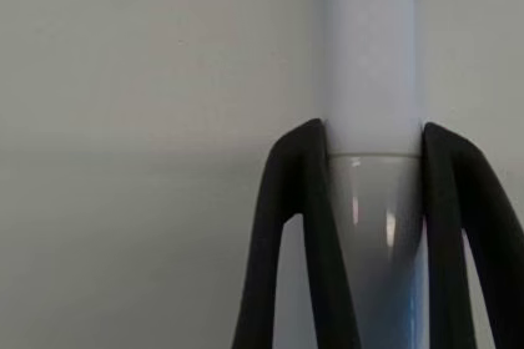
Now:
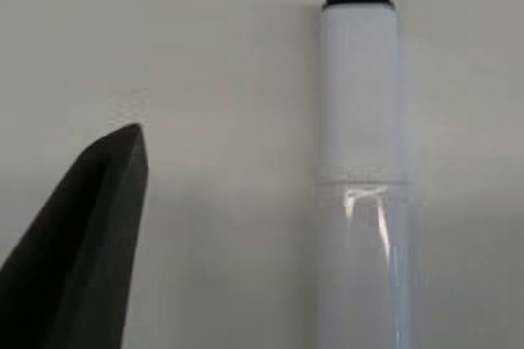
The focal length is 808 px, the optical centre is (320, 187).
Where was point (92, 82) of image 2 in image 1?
[73, 41]
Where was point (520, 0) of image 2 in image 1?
out of view
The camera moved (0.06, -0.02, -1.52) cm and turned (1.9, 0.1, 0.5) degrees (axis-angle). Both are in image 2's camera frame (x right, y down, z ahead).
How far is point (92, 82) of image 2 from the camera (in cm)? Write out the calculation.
Match in image 1: (73, 41)
Lens distortion: small
Without the rotation = (73, 41) rotated by (-1.9, -0.1, -0.5) degrees = (72, 71)
Shift in x = 72 - 92 = -20 px
Pixels from centre = 72 - 320 = -248 px
Depth = (focal length * move right - pixels from centre * move ahead) / shift = (808 * 0.06 - (-248) * (-1.52)) / (-20) = (48.48 - 376.96) / (-20) = -328.48 / (-20) = 16.4 cm
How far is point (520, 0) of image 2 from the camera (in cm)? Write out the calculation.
Match in image 1: out of view, so can't triangulate
Depth by eye ~ 15.8 cm
